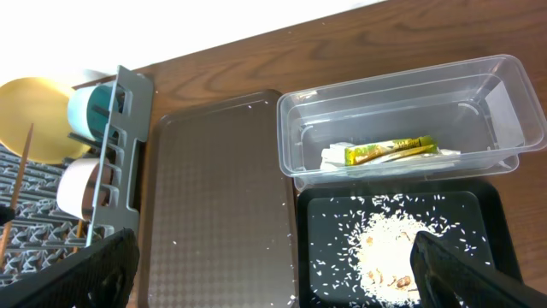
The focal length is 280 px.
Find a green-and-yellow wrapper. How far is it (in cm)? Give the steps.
Location: (363, 153)
Edges: (345, 157), (433, 140)
Size in pixels = √((433 − 345)² + (157 − 140)²) = 90 px
Actual size ≈ 13.0 cm
Depth = focal length × actual size / size in pixels = 280 × 13.0 / 90 = 40.4 cm
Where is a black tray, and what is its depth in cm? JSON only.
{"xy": [470, 206], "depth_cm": 39.0}
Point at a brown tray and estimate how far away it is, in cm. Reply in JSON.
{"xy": [220, 260], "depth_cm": 47.5}
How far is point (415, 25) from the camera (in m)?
0.516
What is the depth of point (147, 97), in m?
0.640
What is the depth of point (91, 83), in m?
0.737
